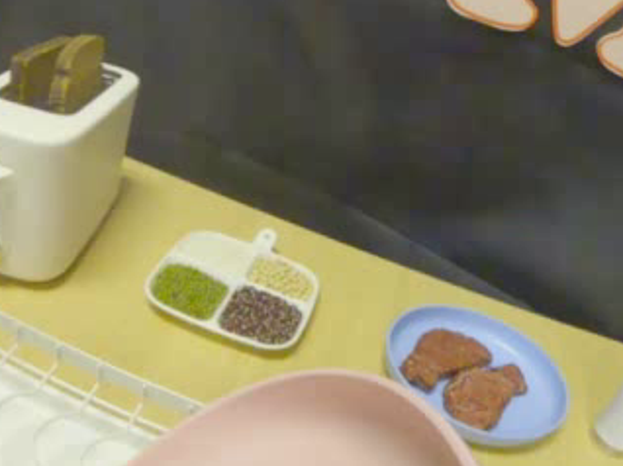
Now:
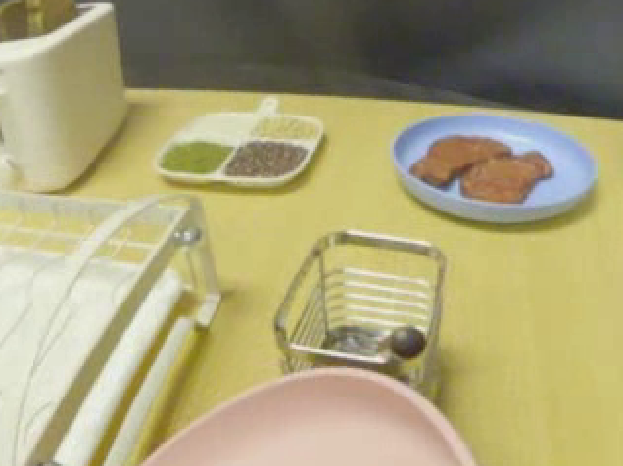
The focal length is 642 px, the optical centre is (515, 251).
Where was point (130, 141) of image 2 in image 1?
[119, 232]
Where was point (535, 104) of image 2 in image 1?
[512, 291]
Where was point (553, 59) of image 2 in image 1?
[539, 249]
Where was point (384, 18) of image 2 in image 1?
[394, 163]
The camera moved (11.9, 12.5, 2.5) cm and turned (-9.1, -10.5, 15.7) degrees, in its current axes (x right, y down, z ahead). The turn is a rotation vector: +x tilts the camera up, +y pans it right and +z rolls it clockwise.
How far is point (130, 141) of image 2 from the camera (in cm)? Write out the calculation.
Match in image 1: (119, 232)
Lens distortion: too large to triangulate
Depth by eye ≈ 64.4 cm
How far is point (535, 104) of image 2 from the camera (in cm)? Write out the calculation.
Match in image 1: (512, 291)
Lens distortion: too large to triangulate
Depth by eye ≈ 86.7 cm
